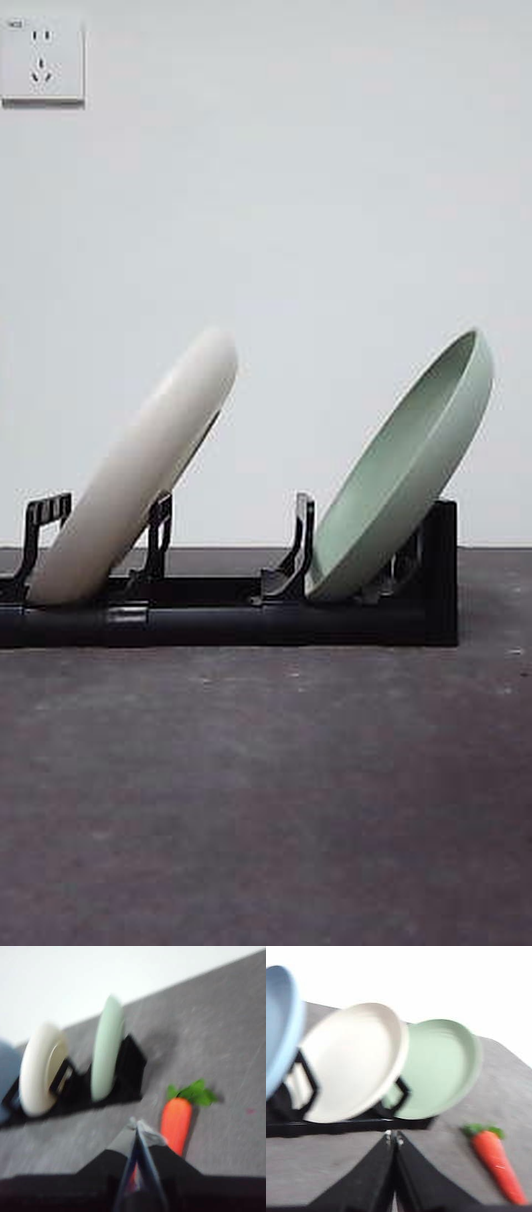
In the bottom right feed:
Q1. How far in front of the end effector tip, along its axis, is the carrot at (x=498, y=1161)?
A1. 33.4 centimeters

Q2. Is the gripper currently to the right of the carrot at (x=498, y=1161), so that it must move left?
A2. nope

